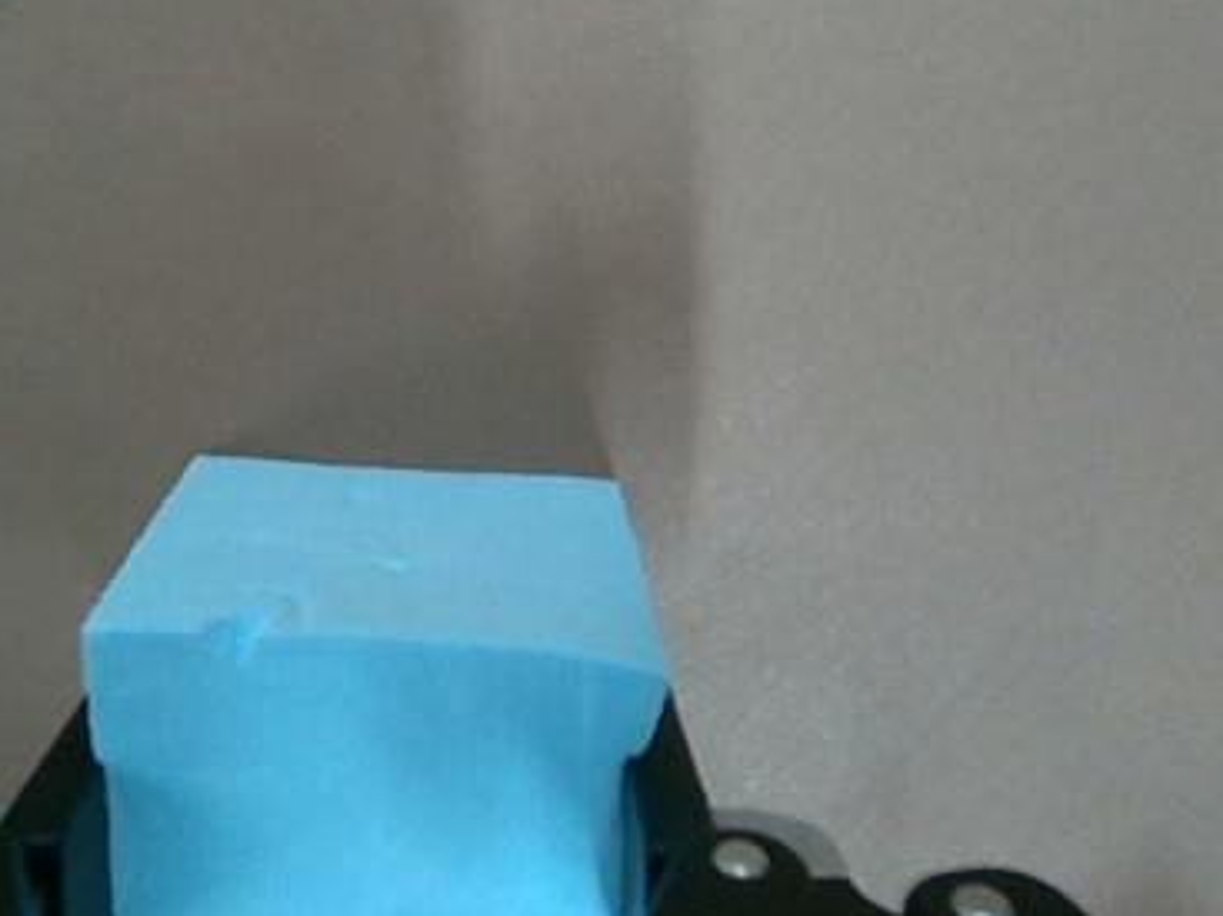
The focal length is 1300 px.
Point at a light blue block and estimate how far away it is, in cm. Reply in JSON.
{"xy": [378, 684], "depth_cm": 12.7}
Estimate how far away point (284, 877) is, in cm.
12.9
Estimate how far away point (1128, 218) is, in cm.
17.6
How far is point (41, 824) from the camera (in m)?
0.12
